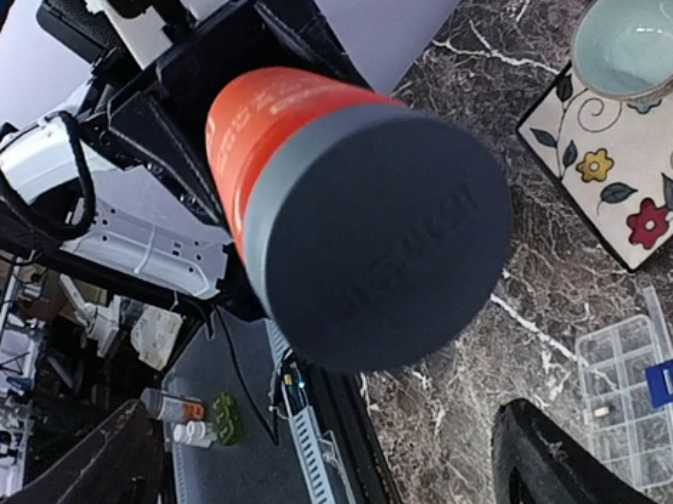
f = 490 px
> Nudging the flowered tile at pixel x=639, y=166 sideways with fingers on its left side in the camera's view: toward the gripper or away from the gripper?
away from the gripper
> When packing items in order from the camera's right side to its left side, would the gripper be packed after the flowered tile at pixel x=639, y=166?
yes
